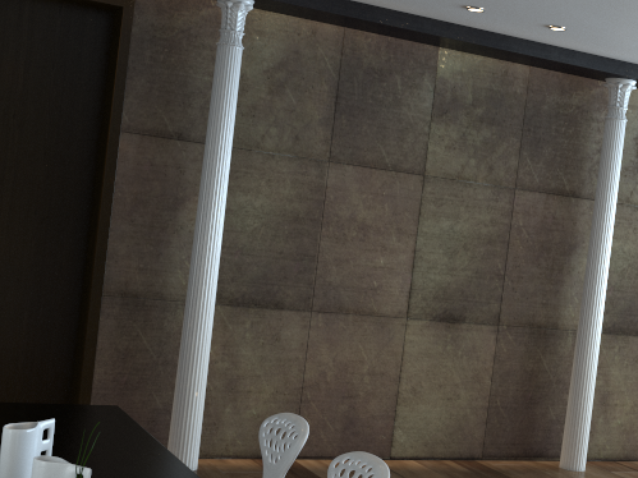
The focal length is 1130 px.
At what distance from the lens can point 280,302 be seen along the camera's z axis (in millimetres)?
7523

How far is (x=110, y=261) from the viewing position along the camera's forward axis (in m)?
7.09

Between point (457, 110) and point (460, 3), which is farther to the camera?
point (457, 110)

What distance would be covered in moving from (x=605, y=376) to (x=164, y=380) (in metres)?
3.43

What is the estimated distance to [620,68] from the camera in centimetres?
791

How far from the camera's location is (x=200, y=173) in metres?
7.26

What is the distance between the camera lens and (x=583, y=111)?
8.33 meters

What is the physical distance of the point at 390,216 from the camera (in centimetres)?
778

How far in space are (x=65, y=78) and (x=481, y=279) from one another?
10.2 ft

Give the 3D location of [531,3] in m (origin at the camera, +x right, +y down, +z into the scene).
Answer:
(1.21, -1.35, 6.40)

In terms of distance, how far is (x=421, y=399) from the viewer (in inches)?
314

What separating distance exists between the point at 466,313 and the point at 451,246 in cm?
51

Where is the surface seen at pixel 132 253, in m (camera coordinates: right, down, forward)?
(-1.13, 0.09, 7.14)

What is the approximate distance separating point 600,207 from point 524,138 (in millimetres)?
750

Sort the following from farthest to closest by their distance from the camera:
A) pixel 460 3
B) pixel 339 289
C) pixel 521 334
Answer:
pixel 521 334, pixel 339 289, pixel 460 3

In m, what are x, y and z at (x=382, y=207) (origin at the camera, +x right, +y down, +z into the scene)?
(0.44, -0.21, 7.76)

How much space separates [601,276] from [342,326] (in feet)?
6.49

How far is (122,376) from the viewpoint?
282 inches

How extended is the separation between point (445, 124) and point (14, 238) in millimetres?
2929

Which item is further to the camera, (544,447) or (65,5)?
(544,447)

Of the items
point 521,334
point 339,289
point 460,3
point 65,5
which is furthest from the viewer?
point 521,334

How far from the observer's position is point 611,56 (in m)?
7.81
